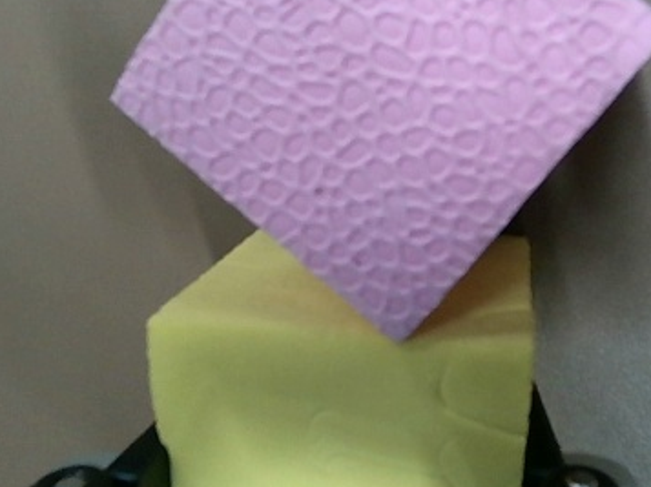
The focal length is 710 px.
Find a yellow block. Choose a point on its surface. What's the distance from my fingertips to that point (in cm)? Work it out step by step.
Where the fingertips would meet: at (362, 433), depth ≈ 16.4 cm
Yellow block: at (347, 460), depth ≈ 11.6 cm
Ahead = object depth - fingertip depth = 11.6 - 16.4 = -4.8 cm
Right of the fingertips ≈ 0.1 cm
Down from the fingertips ≈ -1.4 cm
Straight-line distance = √(ahead² + right² + down²) = √((-4.8)² + 0.1² + (-1.4)²) = 5.0 cm
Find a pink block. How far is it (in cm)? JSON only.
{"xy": [378, 53], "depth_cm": 9.8}
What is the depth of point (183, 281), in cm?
18.7
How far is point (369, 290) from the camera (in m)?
0.10
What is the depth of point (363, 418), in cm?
11.4
